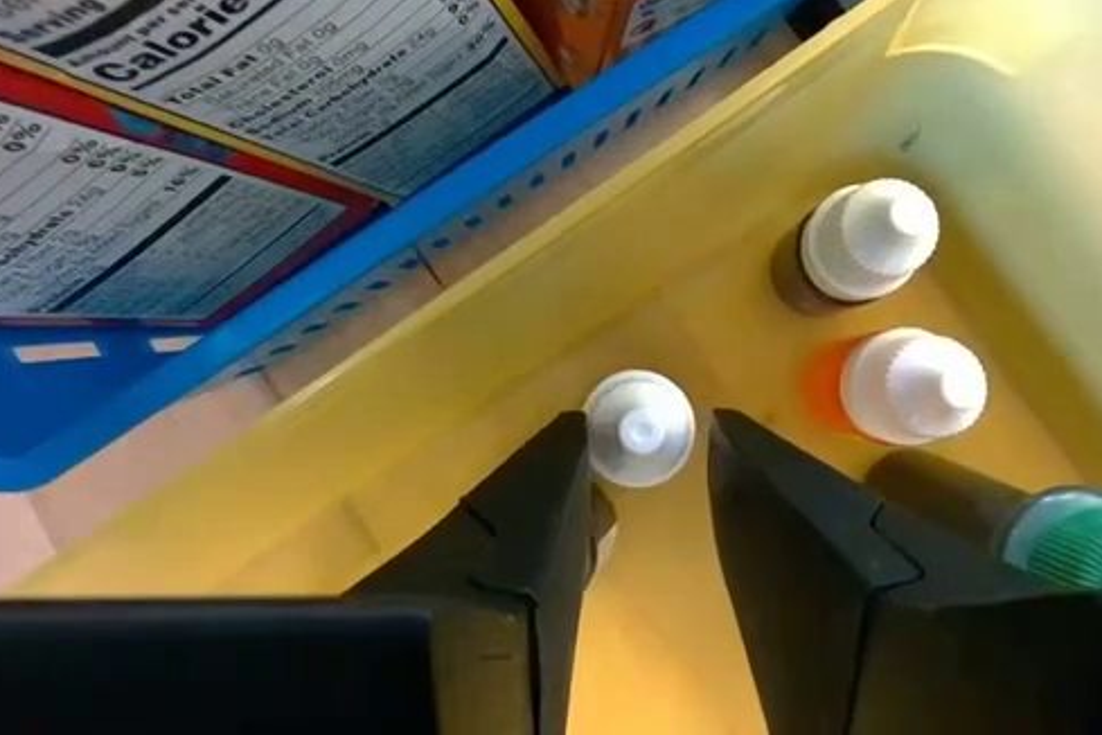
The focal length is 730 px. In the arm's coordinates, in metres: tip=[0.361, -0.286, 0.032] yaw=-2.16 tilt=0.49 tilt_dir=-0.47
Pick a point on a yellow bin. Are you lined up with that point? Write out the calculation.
Yellow bin: pixel (1049, 102)
Spot straight below the gripper: (661, 450)
Error right in the image ≈ 0.050 m
Error up in the image ≈ 0.044 m
Image right, in the arm's axes = (cos(yaw), sin(yaw)) = (cos(-2.16), sin(-2.16)) = (-0.556, -0.831)
Image up, in the arm's axes = (-sin(yaw), cos(yaw)) = (0.831, -0.556)
Move = error right · image right + error up · image up = 0.050 · (-0.556, -0.831) + 0.044 · (0.831, -0.556) = (0.009, -0.066) m
New position = tip + move = (0.361, -0.286) + (0.009, -0.066) = (0.370, -0.352) m
Length of the move = √(0.009² + (-0.066)²) = 0.067 m
Lined up (within 0.02 m)? 0.067 ≥ 0.02, so no
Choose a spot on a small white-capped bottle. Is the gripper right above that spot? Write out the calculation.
Small white-capped bottle: pixel (636, 424)
Spot straight below the gripper: (661, 450)
Error right in the image ≈ -0.004 m
Error up in the image ≈ 0.004 m
Image right, in the arm's axes = (cos(yaw), sin(yaw)) = (cos(-2.16), sin(-2.16)) = (-0.556, -0.831)
Image up, in the arm's axes = (-sin(yaw), cos(yaw)) = (0.831, -0.556)
Move = error right · image right + error up · image up = -0.004 · (-0.556, -0.831) + 0.004 · (0.831, -0.556) = (0.006, 0.001) m
New position = tip + move = (0.361, -0.286) + (0.006, 0.001) = (0.367, -0.285) m
Length of the move = √(0.006² + 0.001²) = 0.006 m
Lined up (within 0.02 m)? 0.006 < 0.02, so yes
